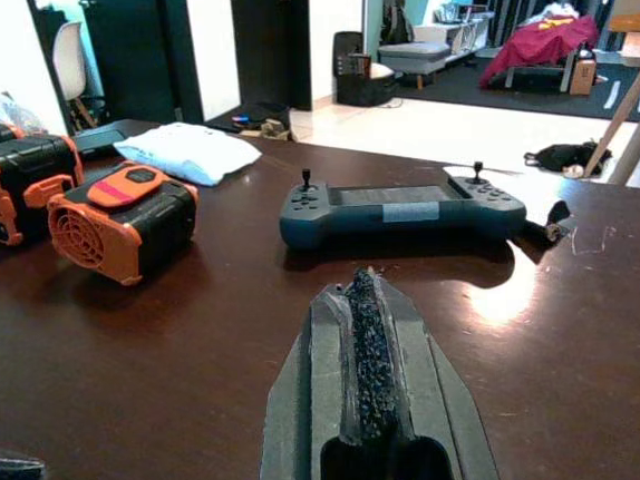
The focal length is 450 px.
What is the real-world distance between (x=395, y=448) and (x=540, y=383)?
0.23 metres

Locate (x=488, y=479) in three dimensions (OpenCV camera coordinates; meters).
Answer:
(0.023, 0.033, 0.063)

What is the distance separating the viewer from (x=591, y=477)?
213 millimetres

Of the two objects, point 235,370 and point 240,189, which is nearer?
point 235,370

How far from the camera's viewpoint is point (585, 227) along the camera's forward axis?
429 millimetres

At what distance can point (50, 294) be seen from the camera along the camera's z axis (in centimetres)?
36.0

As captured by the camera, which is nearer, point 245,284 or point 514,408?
point 514,408

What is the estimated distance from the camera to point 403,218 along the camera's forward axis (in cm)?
38.7

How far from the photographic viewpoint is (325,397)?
0.07 metres

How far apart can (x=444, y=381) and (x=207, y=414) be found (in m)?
0.21

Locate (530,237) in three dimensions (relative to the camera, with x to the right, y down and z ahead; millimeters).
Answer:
(191, -2, 416)

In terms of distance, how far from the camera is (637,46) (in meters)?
1.38

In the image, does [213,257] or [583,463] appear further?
[213,257]

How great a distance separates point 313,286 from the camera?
36.3 centimetres

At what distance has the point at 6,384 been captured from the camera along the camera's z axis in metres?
0.28

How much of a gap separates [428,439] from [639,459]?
0.725 feet

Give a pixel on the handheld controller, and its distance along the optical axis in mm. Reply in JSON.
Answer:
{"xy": [404, 211], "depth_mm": 386}

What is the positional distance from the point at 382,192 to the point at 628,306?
0.680 ft
